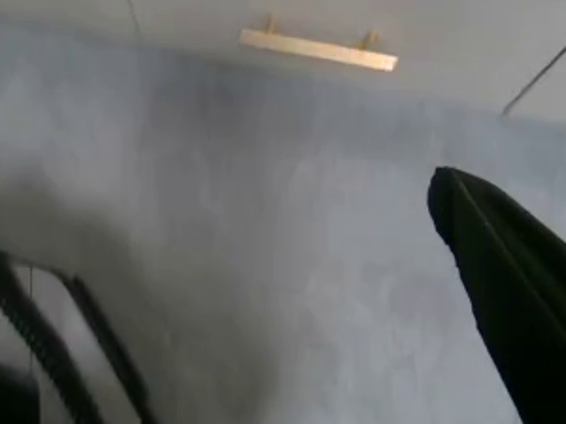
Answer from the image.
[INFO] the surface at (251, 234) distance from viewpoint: 719 millimetres
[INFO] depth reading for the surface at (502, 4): 562 millimetres
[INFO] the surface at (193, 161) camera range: 745 millimetres
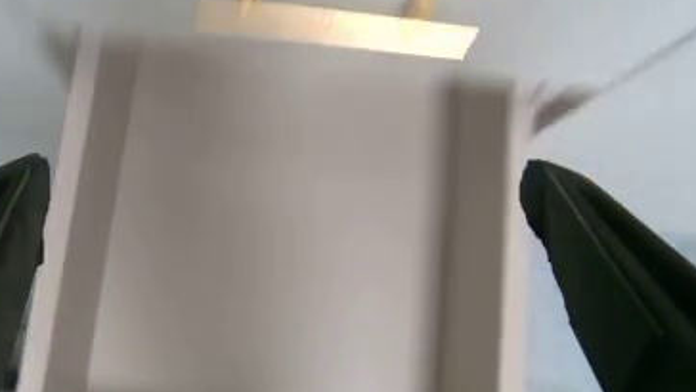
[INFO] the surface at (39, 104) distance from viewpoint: 537 millimetres
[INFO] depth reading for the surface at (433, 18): 367 millimetres
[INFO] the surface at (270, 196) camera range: 593 millimetres
